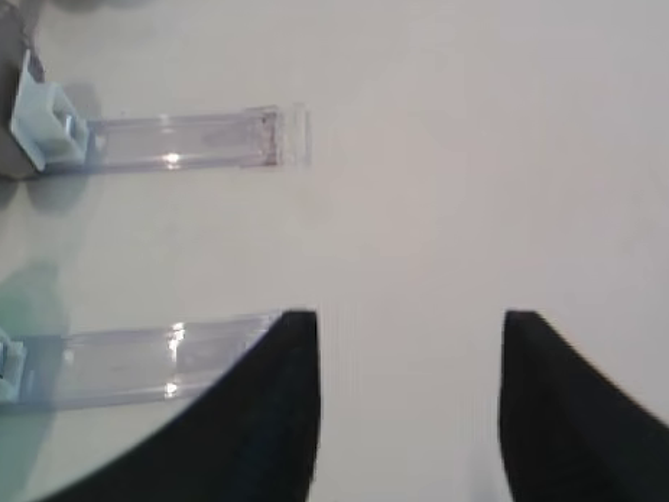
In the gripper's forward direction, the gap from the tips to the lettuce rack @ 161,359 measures 6.7 in.
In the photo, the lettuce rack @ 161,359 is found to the left of the gripper.
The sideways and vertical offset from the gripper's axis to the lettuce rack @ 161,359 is 4.4 in to the left and 4.4 in down.
